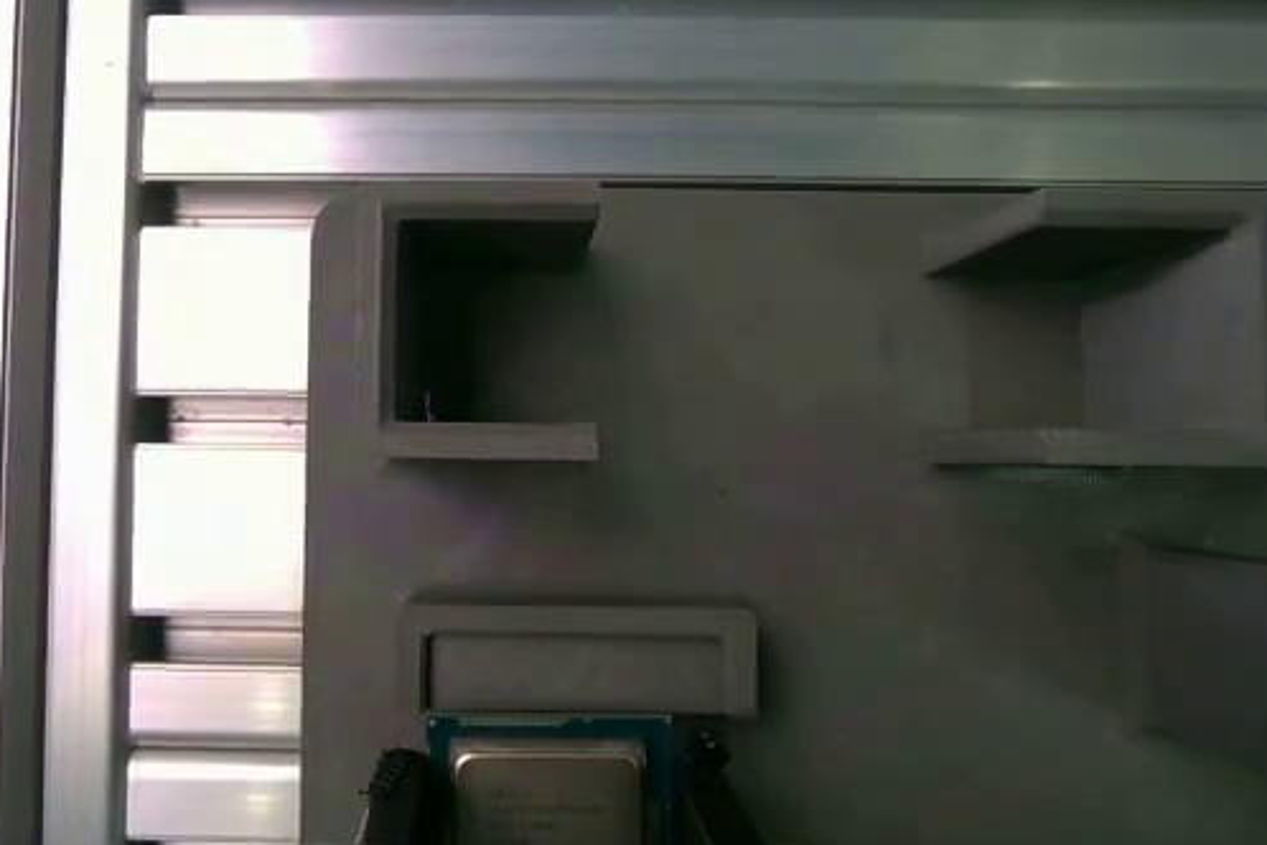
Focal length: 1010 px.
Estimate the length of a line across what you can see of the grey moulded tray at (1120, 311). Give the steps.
Real size ≈ 3.9 cm
Opposite edges: (1107, 192), (1107, 464)
Apparent size = 464 − 192 = 272 px
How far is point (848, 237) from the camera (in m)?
0.177
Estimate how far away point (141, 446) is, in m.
0.186
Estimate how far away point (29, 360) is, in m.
0.188
